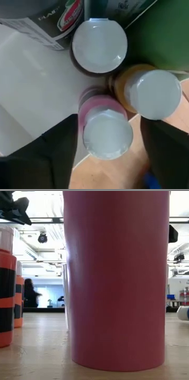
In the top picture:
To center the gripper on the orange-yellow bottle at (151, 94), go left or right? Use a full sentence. In this image, the orange-yellow bottle at (151, 94) sits on the gripper's right.
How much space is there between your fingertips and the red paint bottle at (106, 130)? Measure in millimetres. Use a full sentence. Measured at the fingertips, my distance to the red paint bottle at (106, 130) is 26 millimetres.
